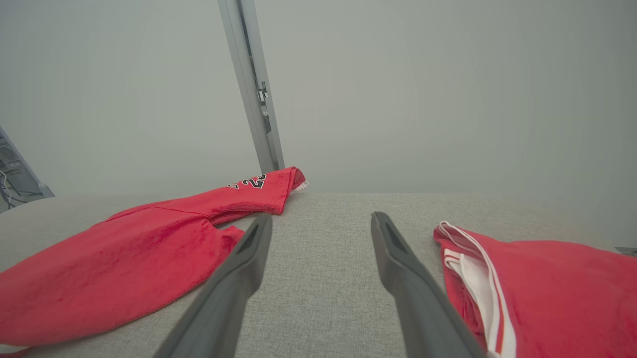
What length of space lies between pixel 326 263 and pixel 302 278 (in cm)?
3.0

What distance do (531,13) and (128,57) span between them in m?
0.895

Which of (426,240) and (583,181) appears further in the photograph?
(583,181)

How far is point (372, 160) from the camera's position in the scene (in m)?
0.646

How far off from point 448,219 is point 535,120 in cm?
41.5

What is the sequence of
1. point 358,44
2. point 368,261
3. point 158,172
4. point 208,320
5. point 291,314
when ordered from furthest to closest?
point 158,172 > point 358,44 > point 368,261 > point 291,314 > point 208,320

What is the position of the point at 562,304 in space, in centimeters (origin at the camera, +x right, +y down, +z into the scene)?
(18.7, 9.7, 17.9)

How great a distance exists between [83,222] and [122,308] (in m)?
0.267

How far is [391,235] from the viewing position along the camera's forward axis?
0.287ft

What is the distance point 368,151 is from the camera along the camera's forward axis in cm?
63.5

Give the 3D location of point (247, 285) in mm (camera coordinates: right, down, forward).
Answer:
(-23, 35, 80)

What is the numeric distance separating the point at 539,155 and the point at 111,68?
43.11 inches

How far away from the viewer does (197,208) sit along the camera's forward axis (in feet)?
1.045

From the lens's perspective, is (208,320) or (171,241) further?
(171,241)

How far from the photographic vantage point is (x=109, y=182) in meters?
0.871

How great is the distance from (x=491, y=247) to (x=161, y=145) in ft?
2.729

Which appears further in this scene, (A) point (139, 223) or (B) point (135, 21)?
(B) point (135, 21)

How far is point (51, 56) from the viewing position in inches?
25.47

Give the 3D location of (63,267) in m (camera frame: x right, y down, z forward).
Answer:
(-0.234, 0.083, 0.216)

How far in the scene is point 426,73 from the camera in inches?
20.42

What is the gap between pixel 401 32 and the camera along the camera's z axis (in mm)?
489

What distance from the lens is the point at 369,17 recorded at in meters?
0.488

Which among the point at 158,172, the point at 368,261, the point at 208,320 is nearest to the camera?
the point at 208,320
